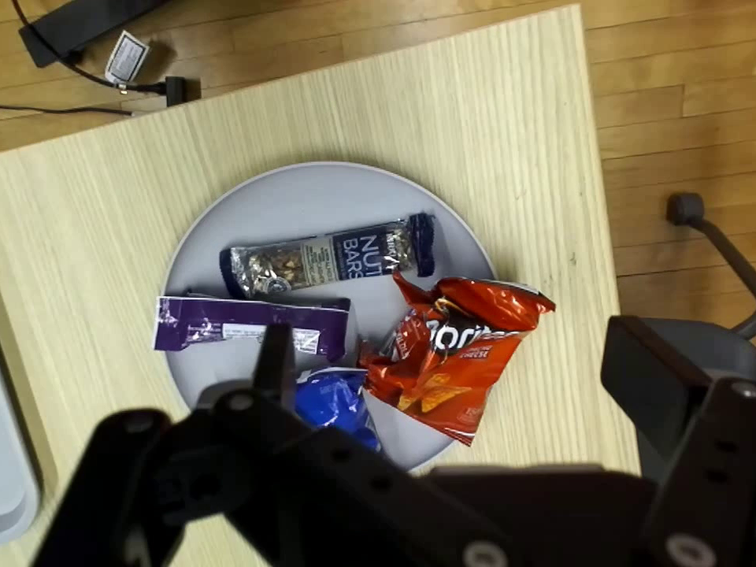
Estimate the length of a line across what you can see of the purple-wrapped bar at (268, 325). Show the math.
Physical size ~ 14.5 cm
Edges: (156, 318), (346, 330)
Size in the image = sqrt((346 - 156)**2 + (330 - 318)**2) = 190 px
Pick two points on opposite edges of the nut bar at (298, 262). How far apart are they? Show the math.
Physical size ~ 16.0 cm
Edges: (222, 273), (432, 243)
Size in the image = sqrt((432 - 222)**2 + (273 - 243)**2) = 212 px
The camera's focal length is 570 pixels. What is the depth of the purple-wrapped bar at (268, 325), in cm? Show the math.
Distance = focal length * physical size / size in the image = 570 * 14.5 / 190 = 43.5 cm
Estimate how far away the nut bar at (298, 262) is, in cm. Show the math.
Distance = focal length * physical size / size in the image = 570 * 16.0 / 212 = 43.0 cm
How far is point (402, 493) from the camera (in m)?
0.080
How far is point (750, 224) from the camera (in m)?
1.112
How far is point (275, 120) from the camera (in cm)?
41.5
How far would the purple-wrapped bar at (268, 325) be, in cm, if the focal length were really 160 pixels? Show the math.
Distance = focal length * physical size / size in the image = 160 * 14.5 / 190 = 12.2 cm
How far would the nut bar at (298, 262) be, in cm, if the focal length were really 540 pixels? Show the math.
Distance = focal length * physical size / size in the image = 540 * 16.0 / 212 = 40.8 cm
